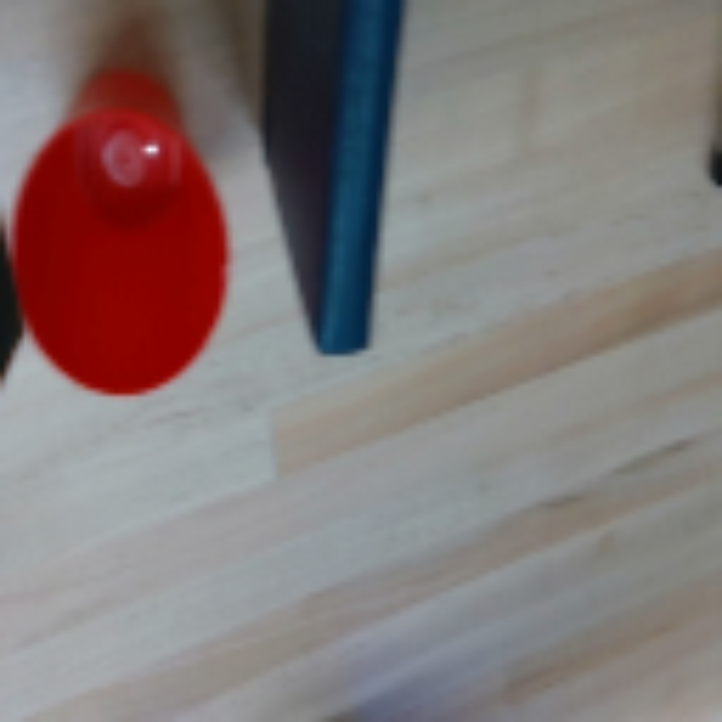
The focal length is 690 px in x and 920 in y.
What is the distance between the camera and the red cup at (121, 251)? Roughly is fine.
Answer:
~34 centimeters
What is the distance between the camera and the point at (104, 346)? Roughly is fine.
Answer:
~29 centimeters
What is the distance between the camera and the point at (358, 98)? Roughly is fine.
Answer:
~20 centimeters
What is the distance between the camera and the point at (87, 160)? Roughly is fine.
Answer:
~34 centimeters
What is the distance between the camera and the point at (81, 228)? Roughly is fine.
Answer:
~33 centimeters
What is the distance between the camera and the point at (104, 143)? Roughly is fine.
Answer:
~34 centimeters
How distant is the red cup at (121, 251) from the point at (358, 98)? Roughly is fine.
Answer:
~18 centimeters
